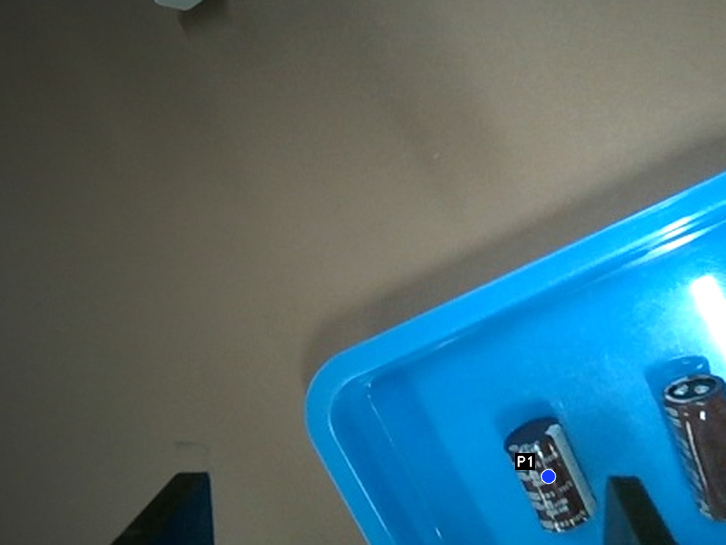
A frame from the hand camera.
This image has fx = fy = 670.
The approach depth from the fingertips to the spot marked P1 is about 13.9cm.
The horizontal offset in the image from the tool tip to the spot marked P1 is 5.5cm to the right.
